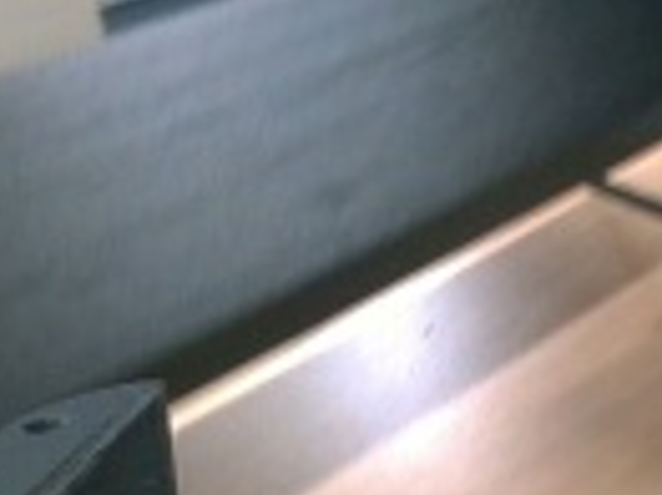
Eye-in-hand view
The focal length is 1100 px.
how far behind pixel (2, 250), depth-wise, is pixel (593, 452)? Roughly is fine.
17 centimetres
Does pixel (477, 361) or pixel (563, 462) sit farther from the camera?
pixel (477, 361)
Which of pixel (624, 305) and pixel (250, 487) is the camera farther from?
pixel (624, 305)
Under 90 centimetres from the camera, pixel (305, 32)? (yes/no)
yes
